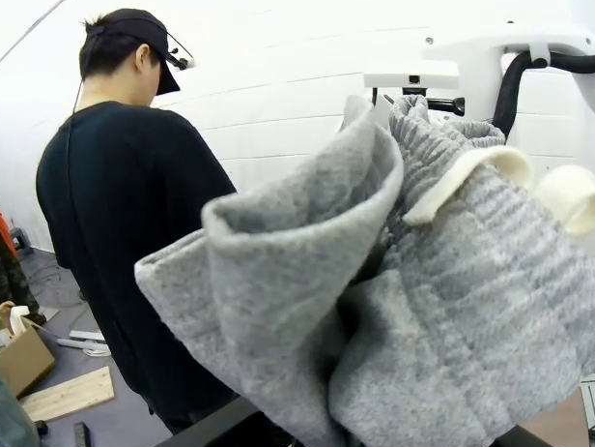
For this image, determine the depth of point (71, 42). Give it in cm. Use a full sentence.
The z-distance from the camera to point (71, 42) is 206.3 centimetres.
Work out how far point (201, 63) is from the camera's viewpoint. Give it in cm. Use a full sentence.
The camera sees point (201, 63) at a depth of 181.2 centimetres.
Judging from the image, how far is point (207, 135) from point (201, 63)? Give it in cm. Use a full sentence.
Measured point to point, point (207, 135) and point (201, 63) are 43.7 centimetres apart.
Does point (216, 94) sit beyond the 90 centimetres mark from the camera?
yes
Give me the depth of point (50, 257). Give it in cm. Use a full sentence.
Along the camera's viewing axis, point (50, 257) is 362.2 centimetres out.
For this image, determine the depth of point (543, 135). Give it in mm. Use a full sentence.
The estimated depth of point (543, 135) from the camera is 1324 millimetres.
